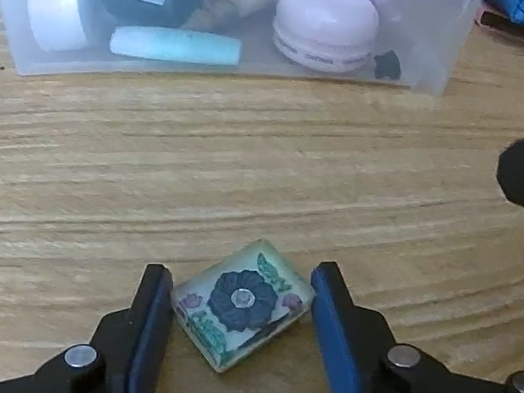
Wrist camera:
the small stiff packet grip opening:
3.5 cm
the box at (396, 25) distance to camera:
20.8 cm
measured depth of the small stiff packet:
11.7 cm
